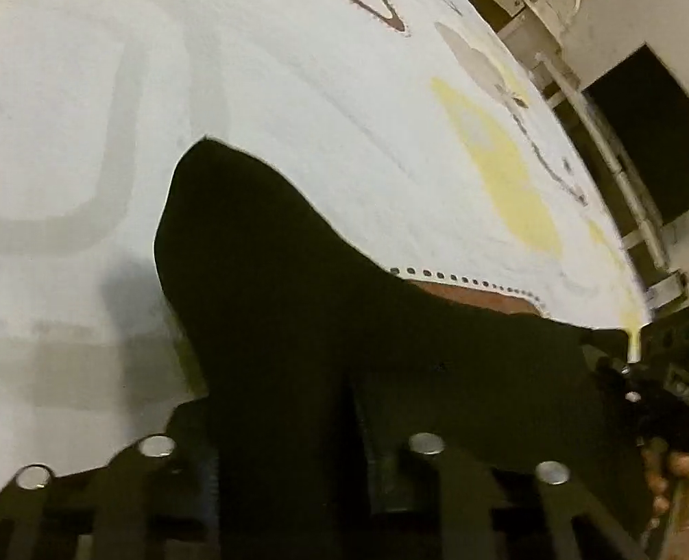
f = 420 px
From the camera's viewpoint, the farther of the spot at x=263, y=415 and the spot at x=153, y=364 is the spot at x=153, y=364.
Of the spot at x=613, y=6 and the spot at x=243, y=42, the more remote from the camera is the spot at x=613, y=6.
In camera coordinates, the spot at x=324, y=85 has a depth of 26.2 cm.
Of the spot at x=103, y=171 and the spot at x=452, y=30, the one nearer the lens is the spot at x=103, y=171.
